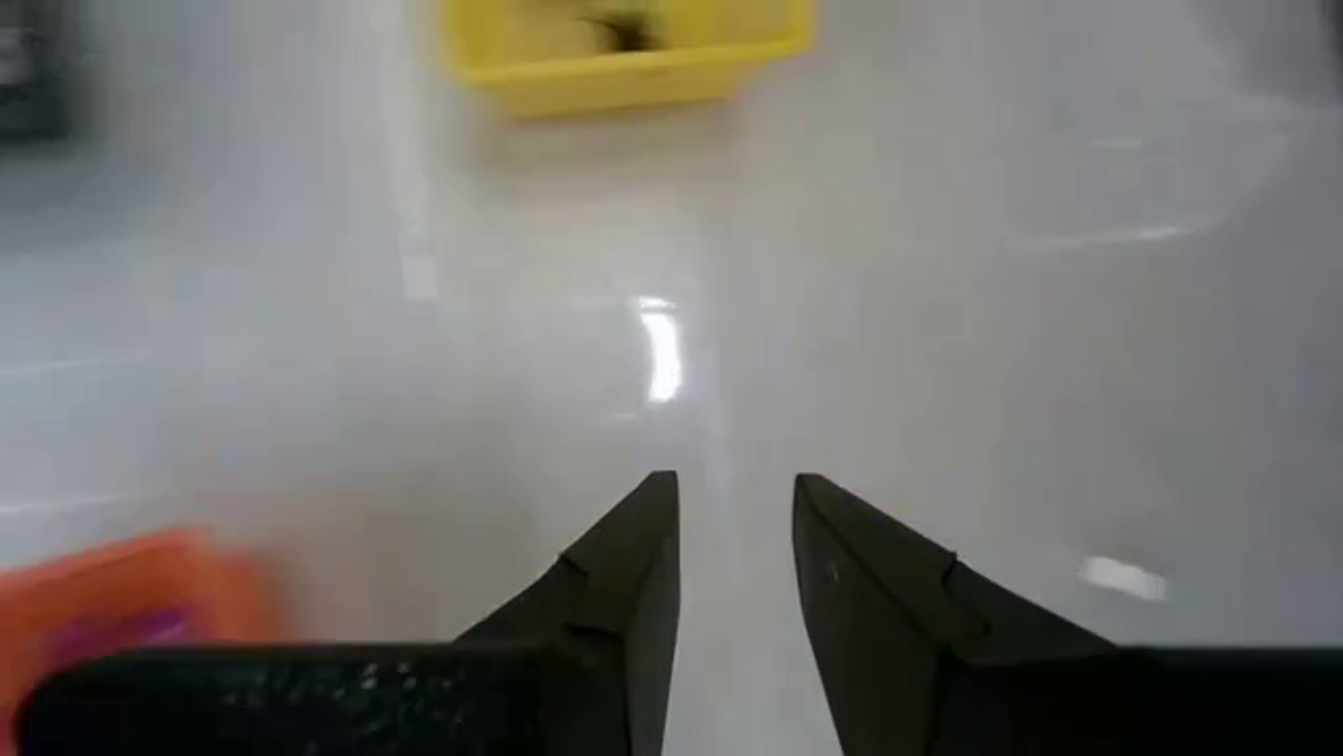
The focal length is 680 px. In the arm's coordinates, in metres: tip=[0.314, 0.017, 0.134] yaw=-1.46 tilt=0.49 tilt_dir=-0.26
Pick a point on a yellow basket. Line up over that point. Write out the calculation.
Yellow basket: pixel (529, 45)
Going straight down, the gripper lands at: (634, 477)
Gap right in the picture ≈ -0.039 m
Gap up in the picture ≈ 0.155 m
Picture right, in the arm's axes = (cos(yaw), sin(yaw)) = (cos(-1.46), sin(-1.46)) = (0.111, -0.994)
Picture up, in the arm's axes = (-sin(yaw), cos(yaw)) = (0.994, 0.111)
Move = gap right × picture right + gap up × picture up = -0.039 × (0.111, -0.994) + 0.155 × (0.994, 0.111) = (0.150, 0.056) m
Target = tip + move = (0.314, 0.017) + (0.150, 0.056) = (0.464, 0.073) m
Length of the move = √(0.150² + 0.056²) = 0.160 m
Lined up to begin with (within 0.02 m)? 0.160 ≥ 0.02, so no
